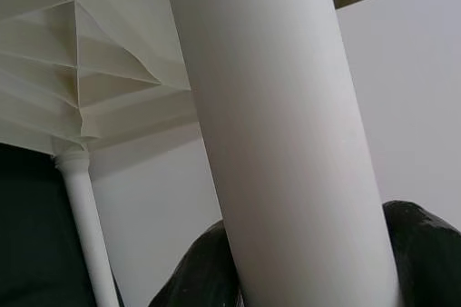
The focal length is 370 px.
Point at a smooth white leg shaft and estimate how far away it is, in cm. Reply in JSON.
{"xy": [285, 139], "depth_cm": 6.4}
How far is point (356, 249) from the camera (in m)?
0.065
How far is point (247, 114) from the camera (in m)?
0.065
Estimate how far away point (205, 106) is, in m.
0.070
